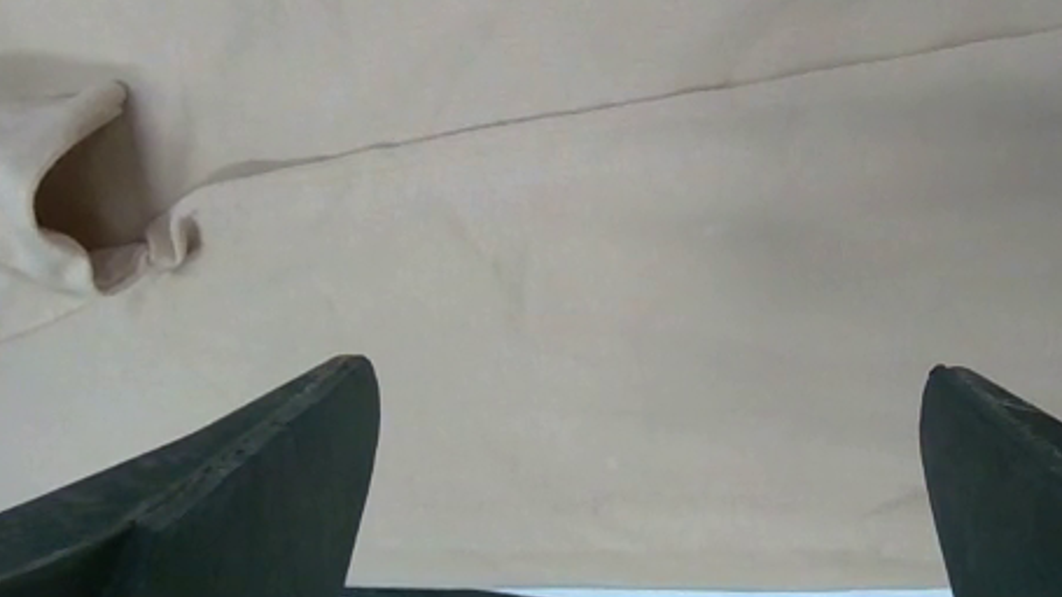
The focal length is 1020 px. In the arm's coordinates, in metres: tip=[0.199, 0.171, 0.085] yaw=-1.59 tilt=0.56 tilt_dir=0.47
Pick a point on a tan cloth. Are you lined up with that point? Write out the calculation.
Tan cloth: pixel (685, 108)
Where the gripper would land: (760, 201)
Gap right in the picture ≈ -0.017 m
Gap up in the picture ≈ 0.020 m
Picture right, in the arm's axes = (cos(yaw), sin(yaw)) = (cos(-1.59), sin(-1.59)) = (-0.019, -1.000)
Picture up, in the arm's axes = (-sin(yaw), cos(yaw)) = (1.000, -0.019)
Move = gap right × picture right + gap up × picture up = -0.017 × (-0.019, -1.000) + 0.020 × (1.000, -0.019) = (0.020, 0.017) m
Target = tip + move = (0.199, 0.171) + (0.020, 0.017) = (0.219, 0.188) m
Distance to move = √(0.020² + 0.017²) = 0.026 m
Lined up (within 0.02 m)? 0.026 ≥ 0.02, so no
